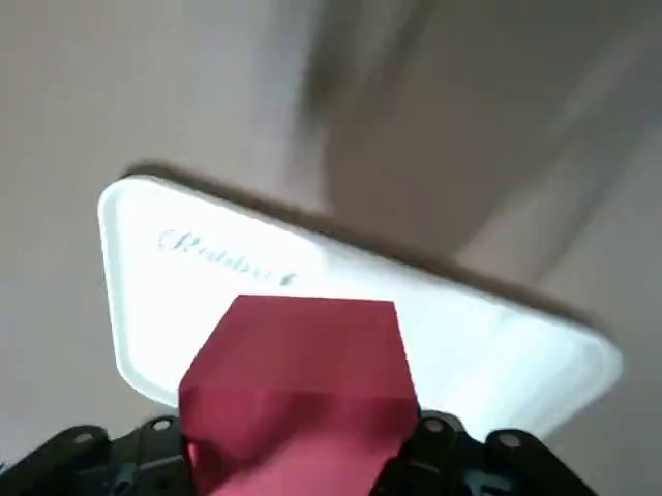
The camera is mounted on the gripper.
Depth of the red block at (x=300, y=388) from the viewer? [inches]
Approximately 4.2 inches.
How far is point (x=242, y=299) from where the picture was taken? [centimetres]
Maybe 15.5 centimetres.
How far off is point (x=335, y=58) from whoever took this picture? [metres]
I'd say 0.158 metres.
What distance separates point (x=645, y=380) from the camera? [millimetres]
The depth is 231 millimetres.
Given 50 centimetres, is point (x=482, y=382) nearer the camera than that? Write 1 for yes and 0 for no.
1
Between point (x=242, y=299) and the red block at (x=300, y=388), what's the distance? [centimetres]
5.8 centimetres or so.
